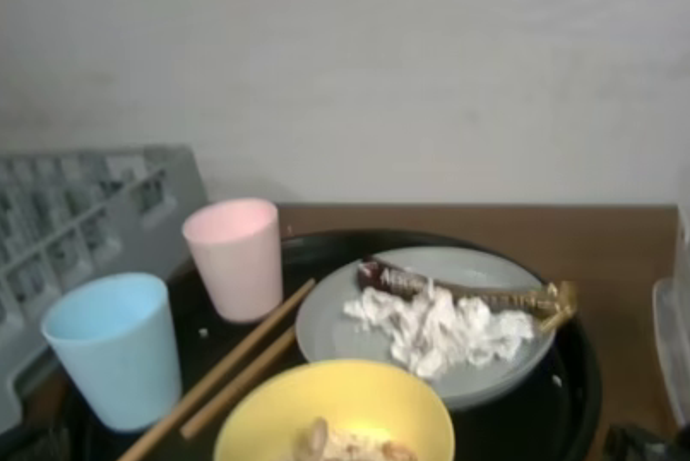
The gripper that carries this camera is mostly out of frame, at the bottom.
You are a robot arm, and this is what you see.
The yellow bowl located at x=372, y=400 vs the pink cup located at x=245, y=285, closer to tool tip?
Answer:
the yellow bowl
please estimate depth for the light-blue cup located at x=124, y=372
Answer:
34cm
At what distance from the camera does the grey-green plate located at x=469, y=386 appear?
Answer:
36cm
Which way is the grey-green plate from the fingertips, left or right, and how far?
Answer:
right: 9cm
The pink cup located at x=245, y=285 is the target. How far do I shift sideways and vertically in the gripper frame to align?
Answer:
left: 7cm, then down: 14cm
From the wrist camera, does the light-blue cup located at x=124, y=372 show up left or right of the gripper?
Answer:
left
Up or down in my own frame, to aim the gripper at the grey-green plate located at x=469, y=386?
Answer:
down
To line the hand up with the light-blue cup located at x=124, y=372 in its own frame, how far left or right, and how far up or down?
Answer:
left: 13cm, then down: 14cm
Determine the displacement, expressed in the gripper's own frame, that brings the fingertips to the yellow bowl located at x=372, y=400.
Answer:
right: 2cm, then down: 15cm, then forward: 19cm
